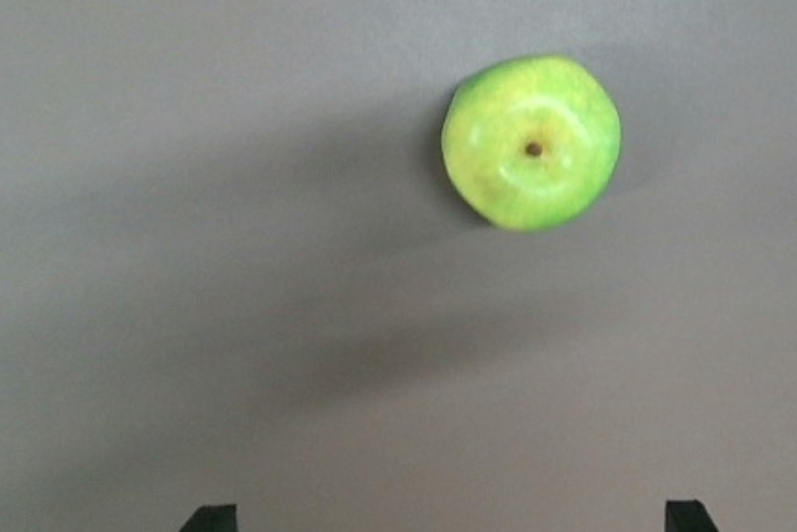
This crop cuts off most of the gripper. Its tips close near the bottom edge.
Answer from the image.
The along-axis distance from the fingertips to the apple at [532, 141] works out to 16.2 cm.
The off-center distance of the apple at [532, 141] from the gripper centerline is 2.6 cm right.
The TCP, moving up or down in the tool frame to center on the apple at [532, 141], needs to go 9.0 cm up.
